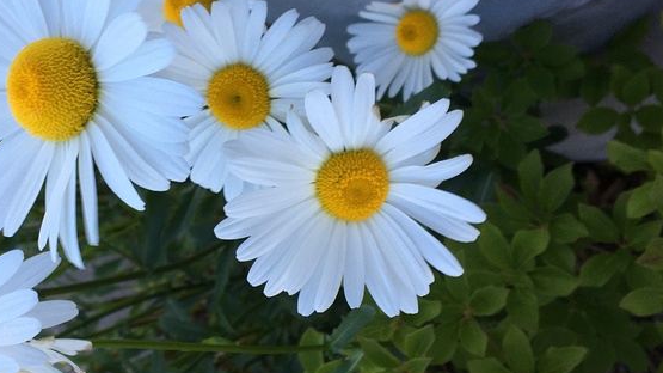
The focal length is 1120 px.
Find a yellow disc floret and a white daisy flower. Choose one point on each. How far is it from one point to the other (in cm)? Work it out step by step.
Yellow disc floret: pixel (53, 89), depth: about 22.8 cm
White daisy flower: pixel (54, 87), depth: about 22.8 cm
Offset in the image plane: about 0.0 cm
Depth offset = 22.8 - 22.8 = 0.0 cm
Total distance = sqrt(offset in the image plane^2 + depth offset^2) = sqrt(0.0^2 + 0.0^2) = 0.0 cm
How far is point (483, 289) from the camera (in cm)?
28.8
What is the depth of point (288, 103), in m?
0.268
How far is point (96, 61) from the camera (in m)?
0.229
